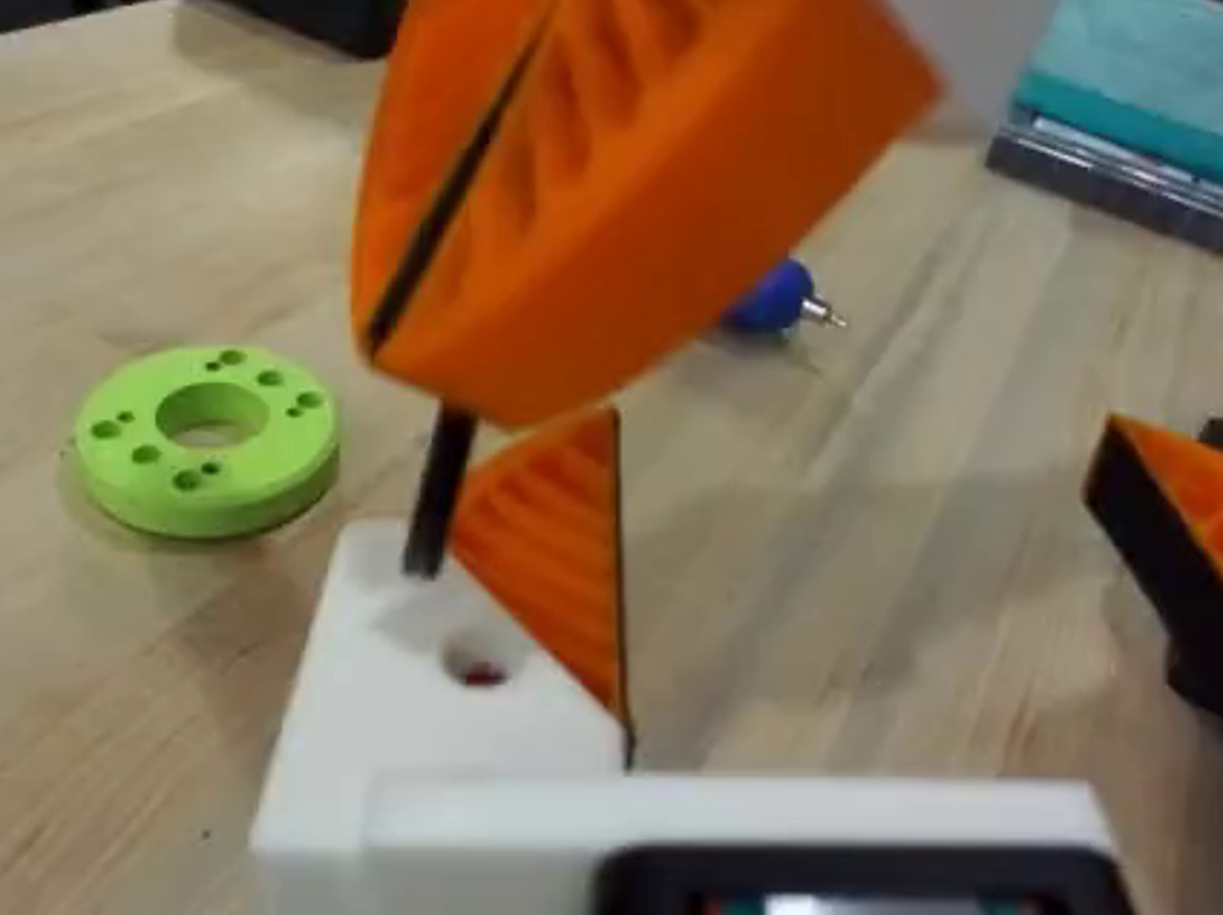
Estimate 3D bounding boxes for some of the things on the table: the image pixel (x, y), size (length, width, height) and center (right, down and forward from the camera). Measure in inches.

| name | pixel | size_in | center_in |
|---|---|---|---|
| green round disc | [179, 441] | [3.3, 3.2, 0.8] | [-5.6, -0.1, 14.9] |

